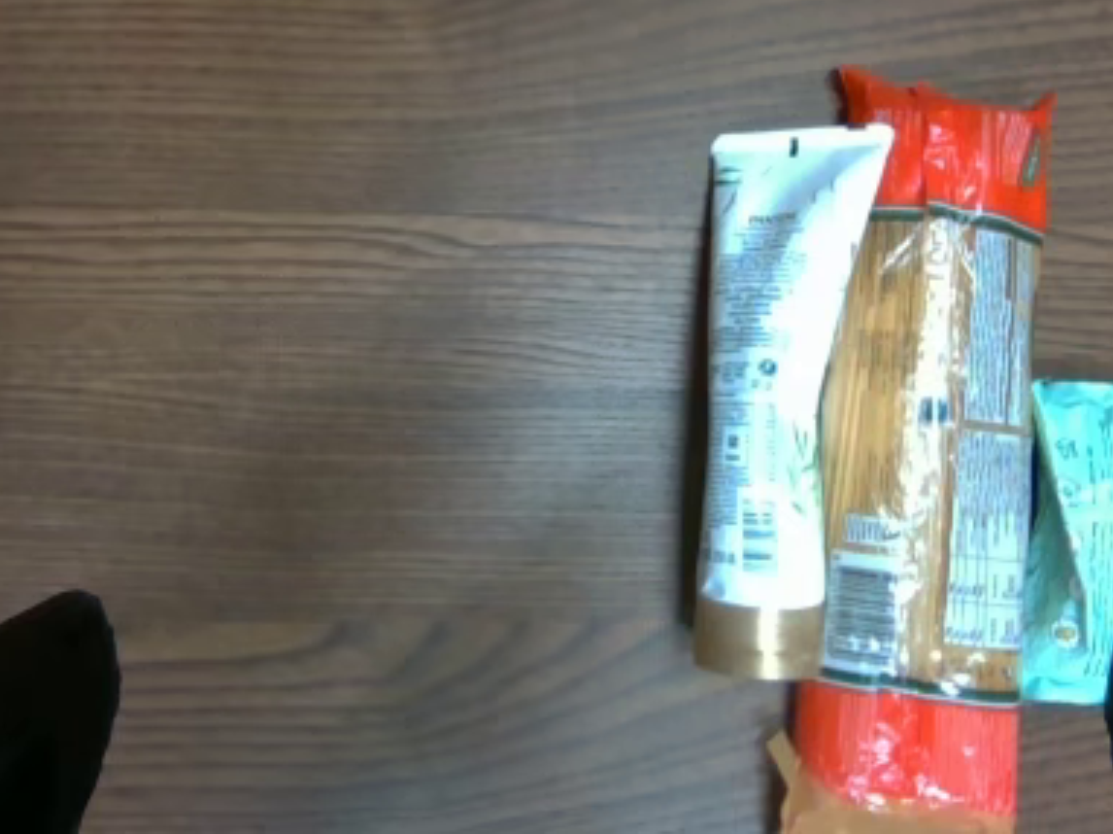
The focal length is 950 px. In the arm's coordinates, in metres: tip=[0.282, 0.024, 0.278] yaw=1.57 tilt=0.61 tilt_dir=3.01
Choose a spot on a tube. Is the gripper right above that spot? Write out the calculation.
Tube: pixel (796, 176)
Where the gripper would land: (524, 503)
Gap right in the picture ≈ 0.102 m
Gap up in the picture ≈ 0.128 m
Picture right, in the arm's axes = (cos(yaw), sin(yaw)) = (cos(1.57), sin(1.57)) = (0.001, 1.000)
Picture up, in the arm's axes = (-sin(yaw), cos(yaw)) = (-1.000, 0.001)
Move = gap right × picture right + gap up × picture up = 0.102 × (0.001, 1.000) + 0.128 × (-1.000, 0.001) = (-0.128, 0.102) m
Target = tip + move = (0.282, 0.024) + (-0.128, 0.102) = (0.154, 0.126) m
Distance to move = √((-0.128)² + 0.102²) = 0.164 m
Lined up (within 0.02 m)? 0.164 ≥ 0.02, so no
